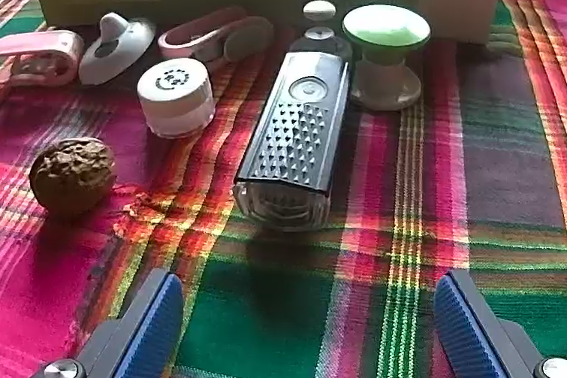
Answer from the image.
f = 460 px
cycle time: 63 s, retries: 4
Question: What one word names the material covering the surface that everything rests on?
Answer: Fabric

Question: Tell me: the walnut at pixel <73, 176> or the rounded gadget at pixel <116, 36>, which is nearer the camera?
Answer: walnut

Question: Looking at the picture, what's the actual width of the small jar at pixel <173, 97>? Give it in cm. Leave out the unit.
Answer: 2.6

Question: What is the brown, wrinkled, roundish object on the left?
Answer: A walnut

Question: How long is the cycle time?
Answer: 63 s

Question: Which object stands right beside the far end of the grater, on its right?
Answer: A stand-like object with a round, pale green top is next to it.

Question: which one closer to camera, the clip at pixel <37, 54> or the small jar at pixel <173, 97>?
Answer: small jar

